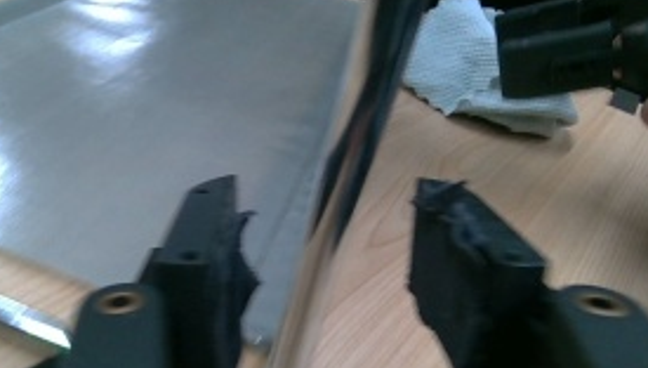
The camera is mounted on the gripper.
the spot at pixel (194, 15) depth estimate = 40.9 centimeters.
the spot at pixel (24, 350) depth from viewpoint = 15.2 centimeters.
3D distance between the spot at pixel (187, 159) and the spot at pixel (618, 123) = 34.1 centimeters.
